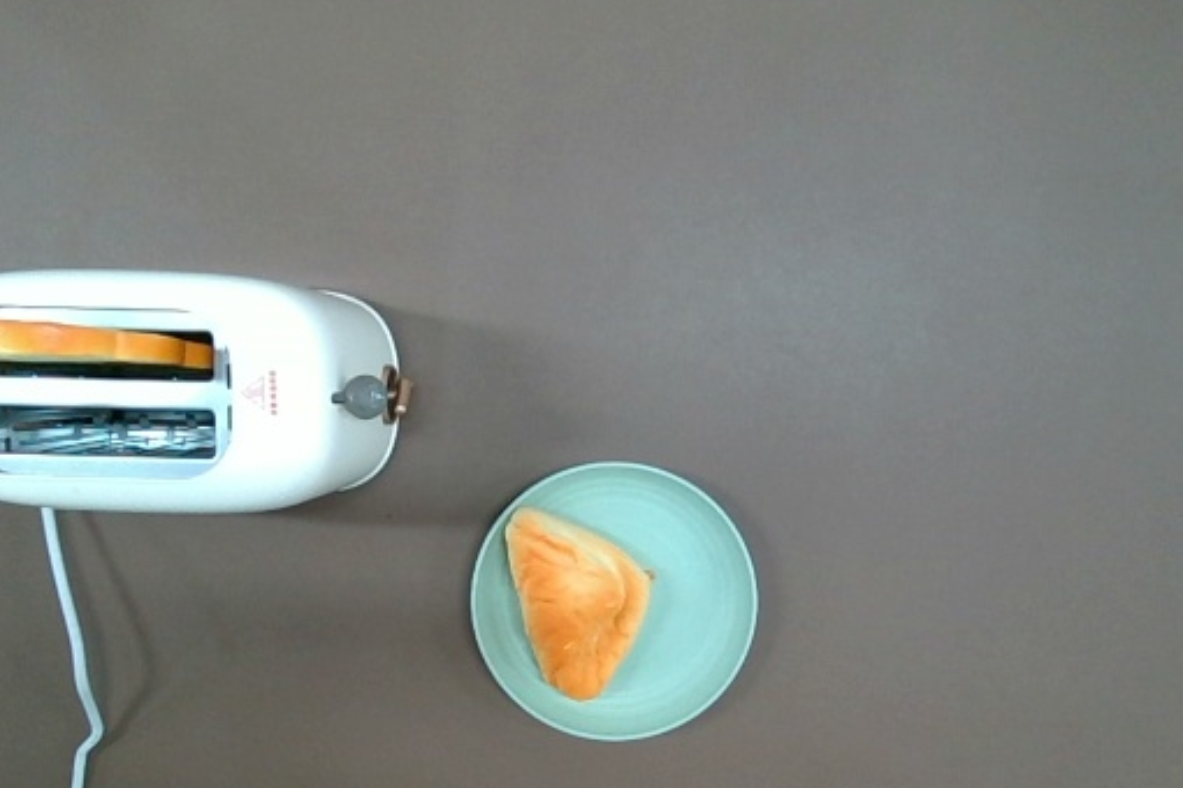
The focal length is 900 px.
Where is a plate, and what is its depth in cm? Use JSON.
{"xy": [650, 511], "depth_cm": 63.2}
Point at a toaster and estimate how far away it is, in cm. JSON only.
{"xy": [288, 416], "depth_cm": 47.3}
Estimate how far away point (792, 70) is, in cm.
60.0
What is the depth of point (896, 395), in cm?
62.6
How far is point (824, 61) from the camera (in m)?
0.599
